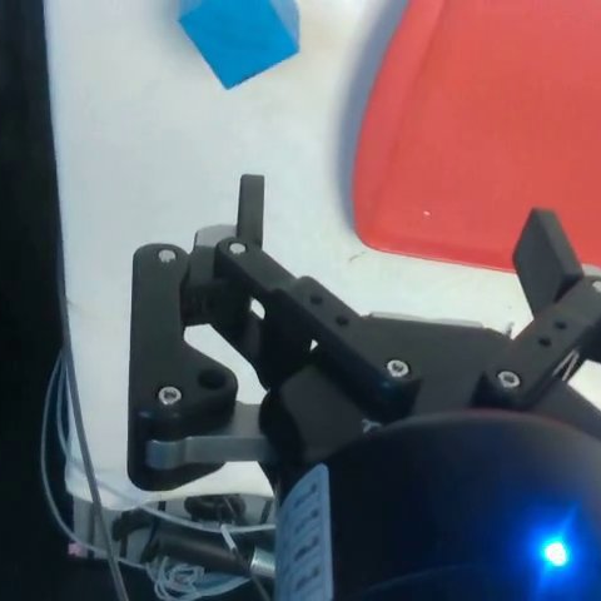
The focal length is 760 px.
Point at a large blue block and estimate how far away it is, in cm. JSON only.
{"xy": [239, 38], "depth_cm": 41.9}
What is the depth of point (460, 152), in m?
0.524
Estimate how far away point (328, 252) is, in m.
0.597
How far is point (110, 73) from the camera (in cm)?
49.0
